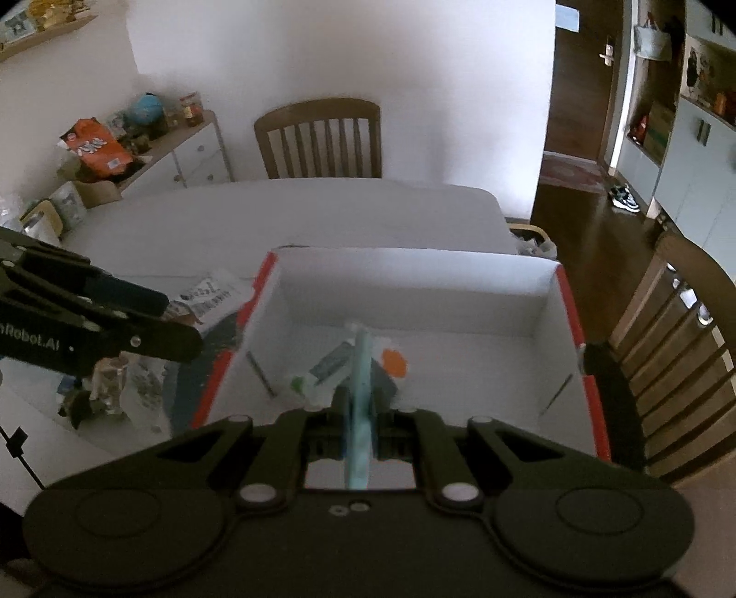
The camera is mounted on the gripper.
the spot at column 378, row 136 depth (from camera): 110.0 cm
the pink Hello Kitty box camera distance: not in the image
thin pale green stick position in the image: column 360, row 405
